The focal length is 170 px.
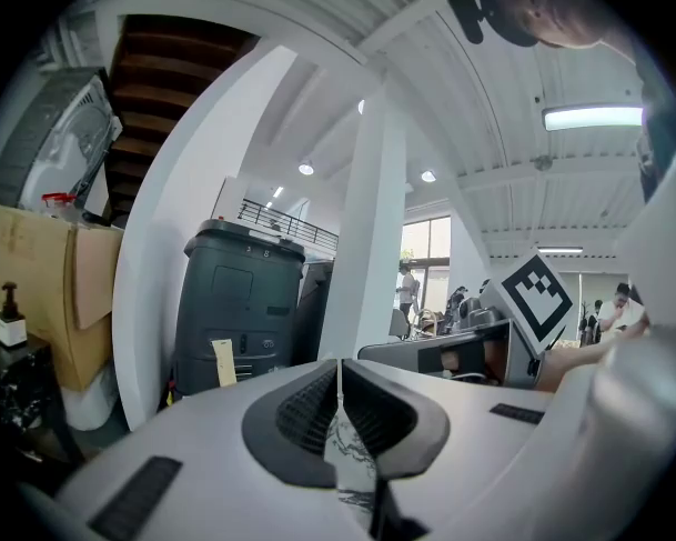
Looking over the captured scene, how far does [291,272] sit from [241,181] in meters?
1.59

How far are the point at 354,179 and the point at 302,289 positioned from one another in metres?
0.82

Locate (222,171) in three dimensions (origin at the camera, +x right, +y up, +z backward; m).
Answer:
(-1.072, 0.935, -1.265)

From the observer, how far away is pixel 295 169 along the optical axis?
4.95 meters

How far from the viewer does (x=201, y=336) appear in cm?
51.7

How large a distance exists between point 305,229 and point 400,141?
5578mm

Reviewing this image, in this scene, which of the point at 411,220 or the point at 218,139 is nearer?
the point at 218,139

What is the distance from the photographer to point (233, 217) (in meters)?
1.59

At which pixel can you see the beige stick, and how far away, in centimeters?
(224, 361), 31.5 centimeters

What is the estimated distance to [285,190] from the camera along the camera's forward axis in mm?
5489

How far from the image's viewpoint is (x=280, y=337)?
28.86 inches

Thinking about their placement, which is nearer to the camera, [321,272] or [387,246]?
[387,246]

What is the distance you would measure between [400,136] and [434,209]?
5.72m

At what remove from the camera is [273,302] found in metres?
0.72

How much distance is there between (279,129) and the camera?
11.080 feet

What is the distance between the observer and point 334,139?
3.79 m

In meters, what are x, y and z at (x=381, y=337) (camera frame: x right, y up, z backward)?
(0.186, -0.285, -0.674)

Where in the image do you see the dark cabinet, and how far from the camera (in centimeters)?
(233, 309), 60.2 centimeters
